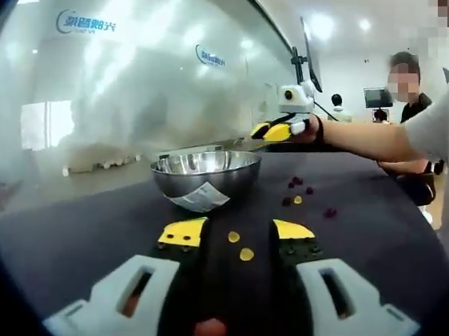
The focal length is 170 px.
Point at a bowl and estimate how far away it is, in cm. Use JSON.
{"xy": [199, 180], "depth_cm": 21.1}
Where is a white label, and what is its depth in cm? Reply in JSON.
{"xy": [206, 198], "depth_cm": 22.6}
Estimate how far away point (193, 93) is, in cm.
73.7
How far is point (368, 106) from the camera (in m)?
2.368
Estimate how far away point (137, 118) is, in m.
0.506
